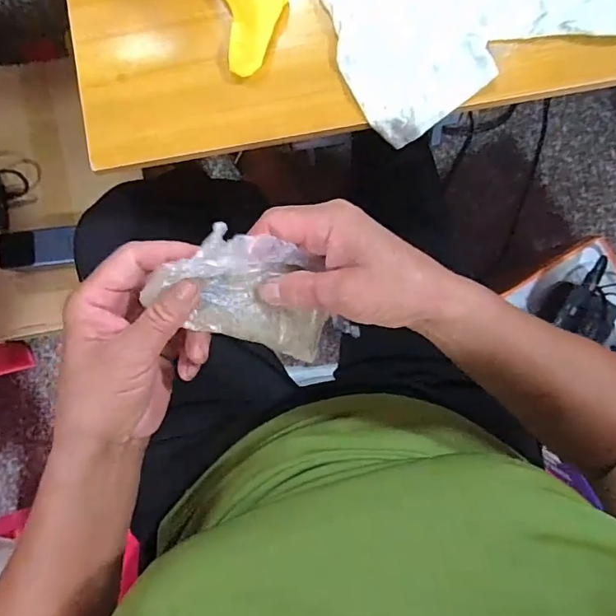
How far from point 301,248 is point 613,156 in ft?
2.74

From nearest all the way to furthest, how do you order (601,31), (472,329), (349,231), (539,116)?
(349,231), (472,329), (601,31), (539,116)

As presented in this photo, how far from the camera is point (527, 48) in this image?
0.37 meters

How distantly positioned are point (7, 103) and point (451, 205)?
2.461 feet

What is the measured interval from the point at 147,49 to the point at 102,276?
0.798ft

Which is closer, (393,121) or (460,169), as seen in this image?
(393,121)

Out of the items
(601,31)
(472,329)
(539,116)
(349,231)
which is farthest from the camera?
(539,116)

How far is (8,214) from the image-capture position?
2.352 feet

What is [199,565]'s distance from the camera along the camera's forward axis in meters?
0.23

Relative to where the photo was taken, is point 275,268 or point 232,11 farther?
point 232,11

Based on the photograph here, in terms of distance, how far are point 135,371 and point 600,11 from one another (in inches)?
16.98

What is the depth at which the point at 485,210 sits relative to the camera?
87.2cm

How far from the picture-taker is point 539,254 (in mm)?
860

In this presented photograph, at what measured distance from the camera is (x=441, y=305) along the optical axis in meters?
0.28

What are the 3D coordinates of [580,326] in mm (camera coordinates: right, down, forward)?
(356, 22, 632)

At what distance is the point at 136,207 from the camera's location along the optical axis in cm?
51.4

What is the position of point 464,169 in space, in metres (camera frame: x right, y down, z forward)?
(0.286, -0.257, 0.867)

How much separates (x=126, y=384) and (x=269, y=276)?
0.327 feet

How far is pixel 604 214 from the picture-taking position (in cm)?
85.9

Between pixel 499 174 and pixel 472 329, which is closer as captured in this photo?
pixel 472 329

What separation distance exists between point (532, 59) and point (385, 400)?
0.975 ft

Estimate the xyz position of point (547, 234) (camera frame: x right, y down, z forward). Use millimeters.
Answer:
(430, -136, 860)

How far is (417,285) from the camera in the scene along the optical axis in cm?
26.5
